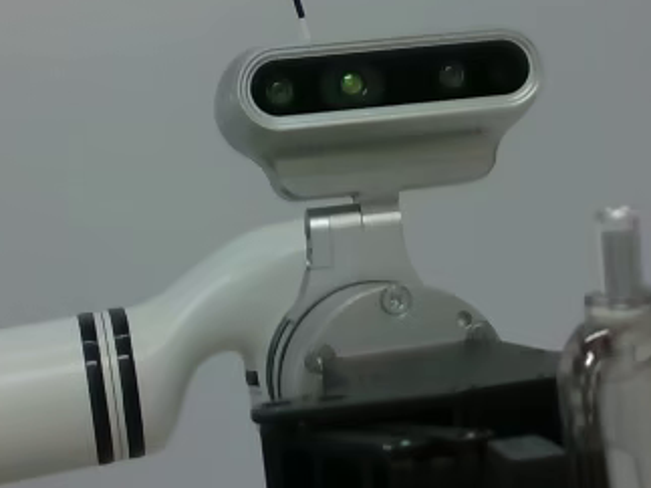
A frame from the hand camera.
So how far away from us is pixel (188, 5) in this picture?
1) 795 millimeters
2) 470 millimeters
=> 1)
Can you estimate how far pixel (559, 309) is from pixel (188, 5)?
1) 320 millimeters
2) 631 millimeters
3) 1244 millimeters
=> 1)
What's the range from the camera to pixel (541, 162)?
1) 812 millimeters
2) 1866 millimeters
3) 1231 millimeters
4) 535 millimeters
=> 1)
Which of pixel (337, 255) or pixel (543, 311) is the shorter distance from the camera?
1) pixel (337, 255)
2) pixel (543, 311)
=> 1)
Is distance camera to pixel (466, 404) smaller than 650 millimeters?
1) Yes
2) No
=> 1)
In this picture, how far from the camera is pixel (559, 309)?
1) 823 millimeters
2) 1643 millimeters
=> 1)
